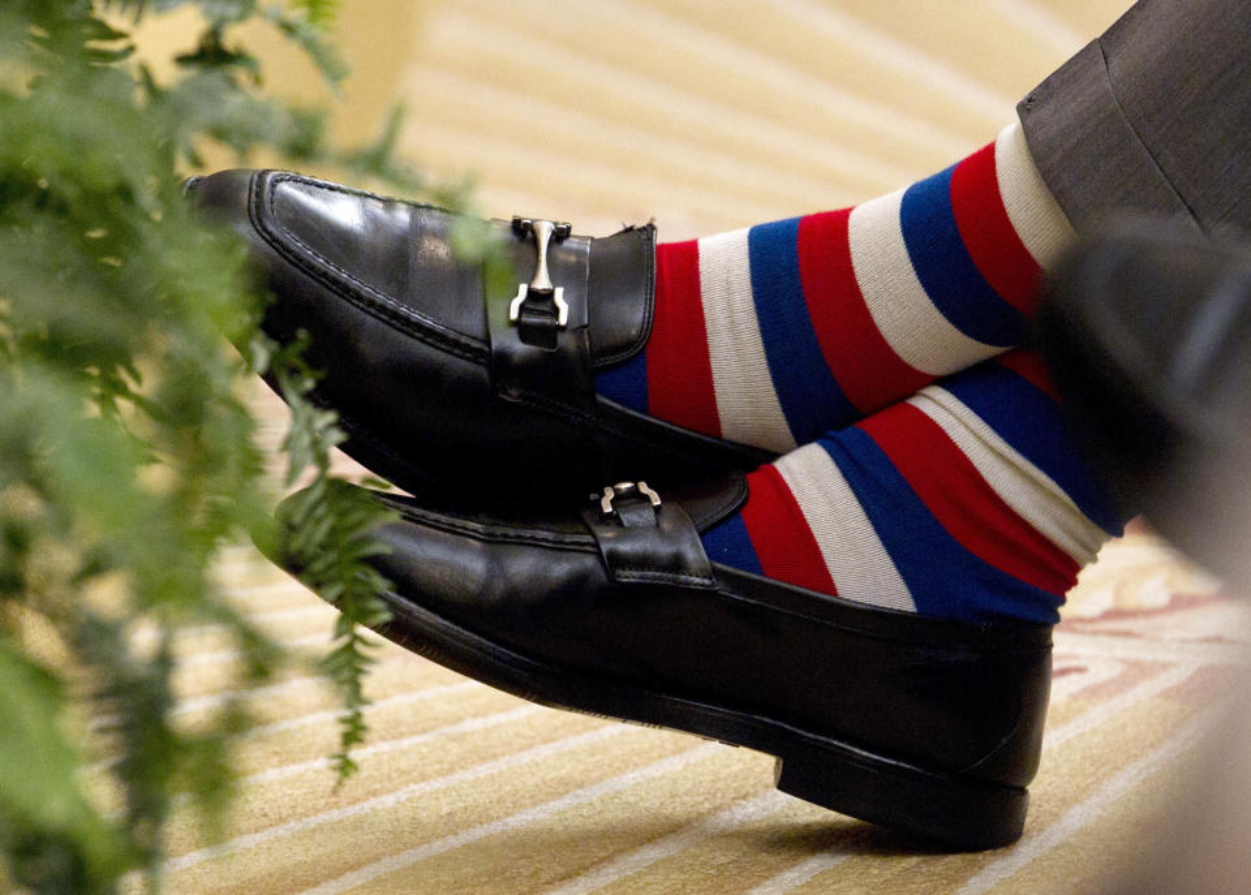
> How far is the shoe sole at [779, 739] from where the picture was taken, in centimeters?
64.7 centimeters
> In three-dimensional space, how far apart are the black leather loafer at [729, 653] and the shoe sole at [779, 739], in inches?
1.4 inches
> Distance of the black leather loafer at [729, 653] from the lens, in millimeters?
644 millimeters
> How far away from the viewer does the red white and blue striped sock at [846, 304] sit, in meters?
0.704 meters
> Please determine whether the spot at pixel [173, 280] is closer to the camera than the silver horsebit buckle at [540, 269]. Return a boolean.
true
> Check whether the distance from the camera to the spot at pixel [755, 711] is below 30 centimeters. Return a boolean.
false
